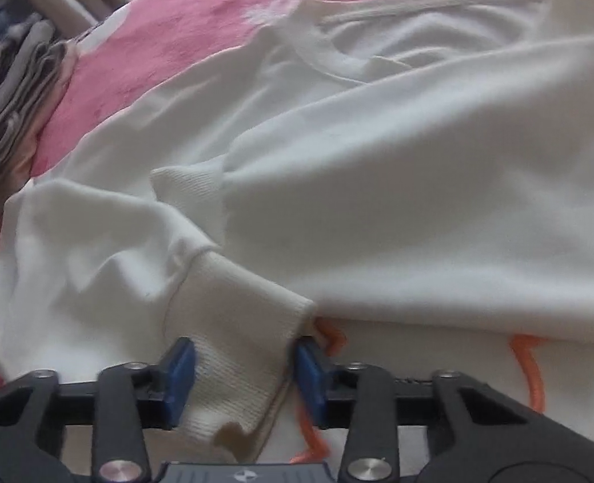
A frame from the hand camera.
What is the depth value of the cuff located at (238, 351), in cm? Around 16.4 centimeters.
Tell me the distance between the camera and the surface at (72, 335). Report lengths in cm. Around 22.0 centimeters.
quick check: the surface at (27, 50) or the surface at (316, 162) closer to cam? The surface at (316, 162).
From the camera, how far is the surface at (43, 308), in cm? Around 24.2 centimeters.
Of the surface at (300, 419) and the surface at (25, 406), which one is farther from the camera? The surface at (300, 419).
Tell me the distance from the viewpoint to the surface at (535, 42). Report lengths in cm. Around 18.9 centimeters.
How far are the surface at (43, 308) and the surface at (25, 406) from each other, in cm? Around 21.3 centimeters.
